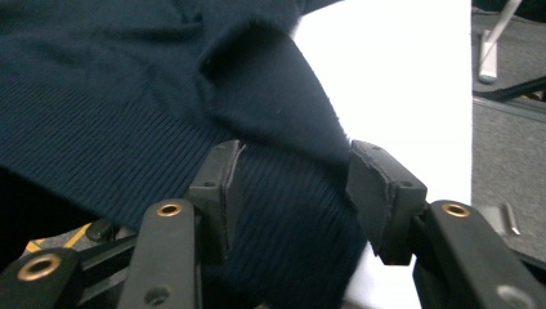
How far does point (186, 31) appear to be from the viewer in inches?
9.16

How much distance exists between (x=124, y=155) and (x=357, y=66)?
0.18 meters

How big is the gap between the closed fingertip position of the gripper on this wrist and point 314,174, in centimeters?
3.4

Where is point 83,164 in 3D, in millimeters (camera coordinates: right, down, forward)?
(-111, 6, 162)

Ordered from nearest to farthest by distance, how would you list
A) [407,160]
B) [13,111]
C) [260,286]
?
[260,286], [407,160], [13,111]

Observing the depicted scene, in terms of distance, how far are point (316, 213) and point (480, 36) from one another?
73.50 inches

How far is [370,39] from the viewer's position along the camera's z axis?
0.24 metres

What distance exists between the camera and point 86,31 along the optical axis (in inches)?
9.78

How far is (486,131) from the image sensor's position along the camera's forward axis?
1090 millimetres

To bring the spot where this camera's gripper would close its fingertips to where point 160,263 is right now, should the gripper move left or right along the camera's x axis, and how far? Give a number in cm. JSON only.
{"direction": "left", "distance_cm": 3.1}

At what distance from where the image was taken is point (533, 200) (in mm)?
898

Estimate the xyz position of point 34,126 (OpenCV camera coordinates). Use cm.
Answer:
(-15.3, -1.8, 17.9)

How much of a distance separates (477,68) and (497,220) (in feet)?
4.89

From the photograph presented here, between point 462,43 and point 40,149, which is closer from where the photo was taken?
point 40,149

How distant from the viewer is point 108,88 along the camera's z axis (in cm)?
20.0

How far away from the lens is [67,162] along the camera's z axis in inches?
6.44

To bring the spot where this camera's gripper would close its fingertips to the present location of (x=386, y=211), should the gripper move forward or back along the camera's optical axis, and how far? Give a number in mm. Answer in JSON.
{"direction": "back", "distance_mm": 37}

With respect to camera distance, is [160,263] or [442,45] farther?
[442,45]

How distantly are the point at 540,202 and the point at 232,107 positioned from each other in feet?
3.78

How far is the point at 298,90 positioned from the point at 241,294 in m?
0.12

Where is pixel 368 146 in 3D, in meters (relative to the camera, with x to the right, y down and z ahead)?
(0.034, -0.003, 0.098)

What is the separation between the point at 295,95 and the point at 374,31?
0.13m

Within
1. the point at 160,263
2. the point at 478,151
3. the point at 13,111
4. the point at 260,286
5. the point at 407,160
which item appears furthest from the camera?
the point at 478,151

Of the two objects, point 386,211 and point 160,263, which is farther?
point 386,211

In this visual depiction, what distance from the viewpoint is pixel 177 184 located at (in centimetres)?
14.3

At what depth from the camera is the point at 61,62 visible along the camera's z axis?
22.2cm

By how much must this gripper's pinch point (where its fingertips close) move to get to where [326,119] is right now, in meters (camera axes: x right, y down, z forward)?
(0.023, -0.027, 0.052)
